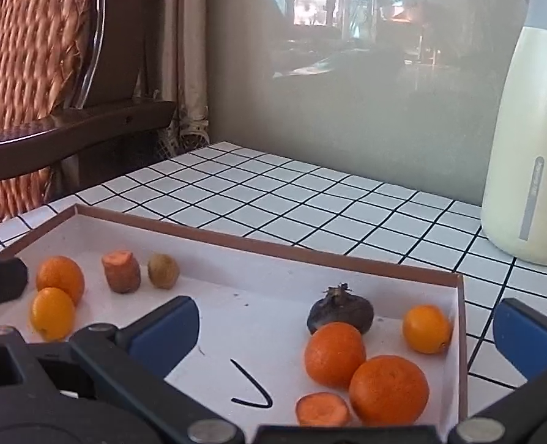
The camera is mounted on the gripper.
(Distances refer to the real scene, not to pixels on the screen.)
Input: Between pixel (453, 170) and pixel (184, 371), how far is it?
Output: 419 millimeters
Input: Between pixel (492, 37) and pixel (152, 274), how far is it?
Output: 442 millimeters
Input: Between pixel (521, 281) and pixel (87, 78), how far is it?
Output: 632 millimeters
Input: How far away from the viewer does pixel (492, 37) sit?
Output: 453 millimeters
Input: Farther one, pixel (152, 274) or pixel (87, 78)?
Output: pixel (87, 78)
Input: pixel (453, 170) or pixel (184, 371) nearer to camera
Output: pixel (184, 371)
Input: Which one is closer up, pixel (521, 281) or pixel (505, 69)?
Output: pixel (521, 281)
